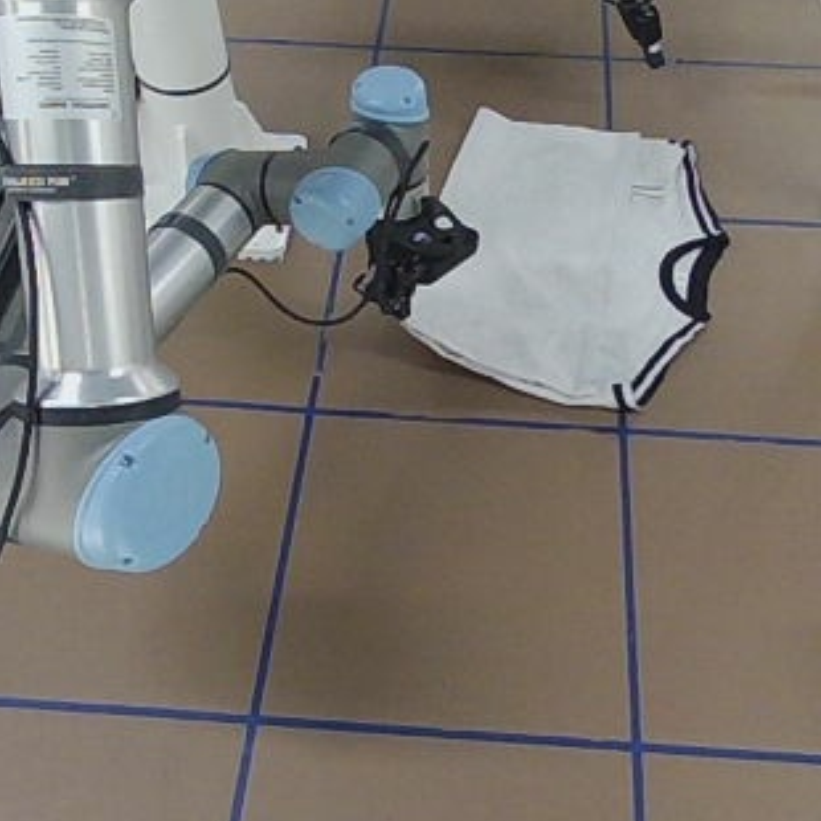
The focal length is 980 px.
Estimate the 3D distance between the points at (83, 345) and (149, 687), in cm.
50.6
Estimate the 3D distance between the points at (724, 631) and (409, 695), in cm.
35.5
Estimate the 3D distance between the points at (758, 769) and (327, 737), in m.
0.44
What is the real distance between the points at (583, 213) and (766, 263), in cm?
27.5
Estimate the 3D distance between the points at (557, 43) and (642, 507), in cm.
95.3
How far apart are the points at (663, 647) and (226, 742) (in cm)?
47.7
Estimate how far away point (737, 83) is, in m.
1.65
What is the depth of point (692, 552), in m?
1.14
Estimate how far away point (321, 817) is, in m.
0.97
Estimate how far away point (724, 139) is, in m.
1.57
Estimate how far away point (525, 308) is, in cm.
133.7
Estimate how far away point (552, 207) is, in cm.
146.1
